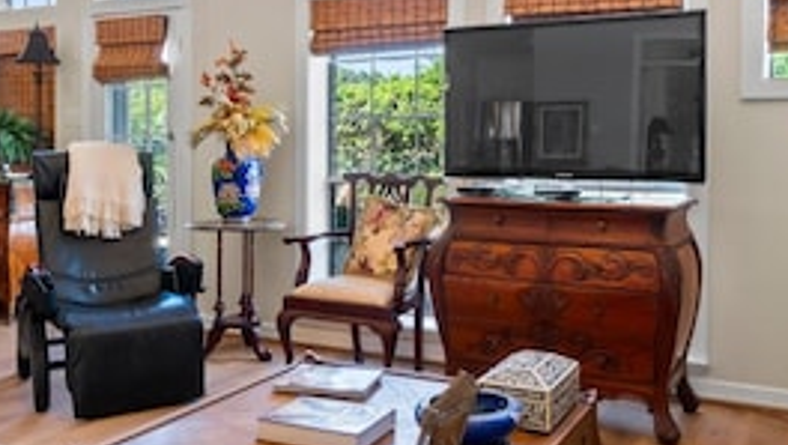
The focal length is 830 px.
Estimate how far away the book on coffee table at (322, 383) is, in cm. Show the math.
Opposite edges: (277, 377), (380, 386)
Physical size ≈ 30.1 cm
Apparent size = √((380 − 277)² + (386 − 377)²) = 103 px
Depth = focal length × physical size / apparent size = 830 × 30.1 / 103 = 242.6 cm
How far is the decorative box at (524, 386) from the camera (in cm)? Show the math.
Opposite edges: (479, 388), (581, 389)
Physical size ≈ 26.8 cm
Apparent size = √((581 − 479)² + (389 − 388)²) = 102 px
Depth = focal length × physical size / apparent size = 830 × 26.8 / 102 = 218.1 cm
